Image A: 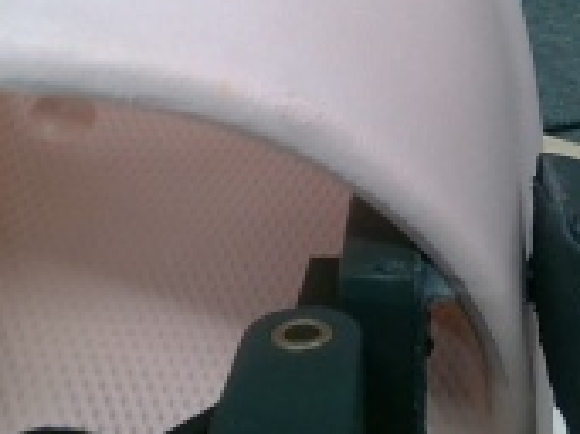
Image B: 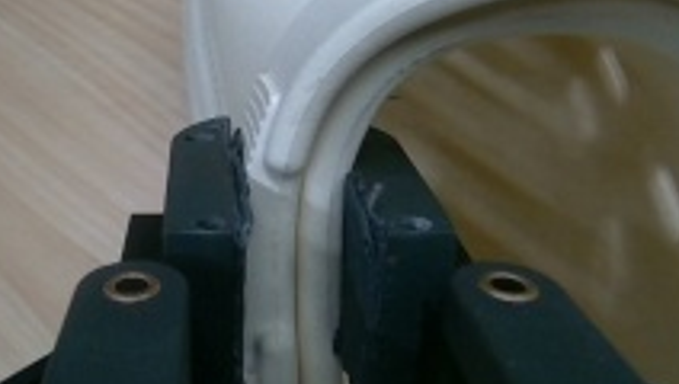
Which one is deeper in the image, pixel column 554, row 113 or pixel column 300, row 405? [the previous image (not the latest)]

Pixel column 554, row 113

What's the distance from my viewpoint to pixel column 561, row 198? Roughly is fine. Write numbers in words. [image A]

Nine centimetres

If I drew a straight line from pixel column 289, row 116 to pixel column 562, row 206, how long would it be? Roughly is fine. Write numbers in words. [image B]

Eleven centimetres

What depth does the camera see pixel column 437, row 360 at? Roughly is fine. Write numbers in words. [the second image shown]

Eight centimetres

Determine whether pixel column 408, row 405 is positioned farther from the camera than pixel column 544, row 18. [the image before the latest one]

Nope

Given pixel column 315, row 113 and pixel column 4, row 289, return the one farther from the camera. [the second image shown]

Pixel column 4, row 289

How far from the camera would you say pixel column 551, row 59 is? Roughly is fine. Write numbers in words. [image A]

One hundred six centimetres

